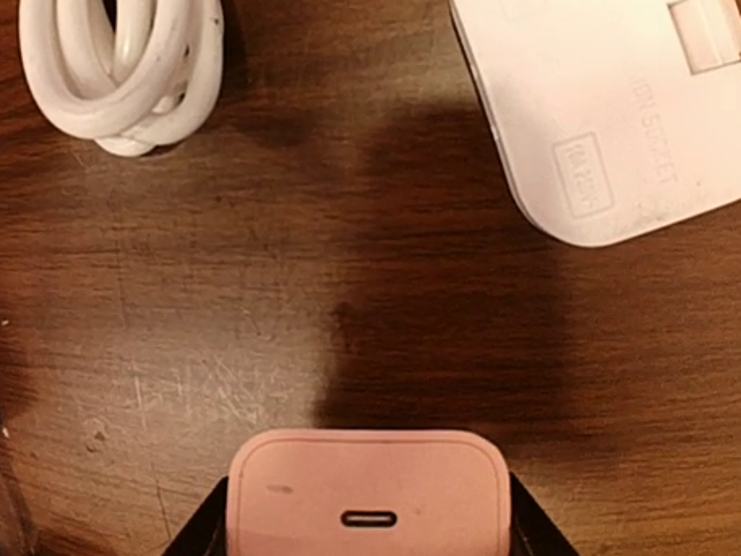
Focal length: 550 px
(1) If you cropped inward from the right edge of this photo, which would be cut off first, the pink charger plug at pixel 368,514 or the white charger at pixel 612,60?
Solution: the white charger
(2) From the camera's viewpoint, would 'go right of the pink charger plug at pixel 368,514' be a good hint for finding the white charger at pixel 612,60?
Solution: yes
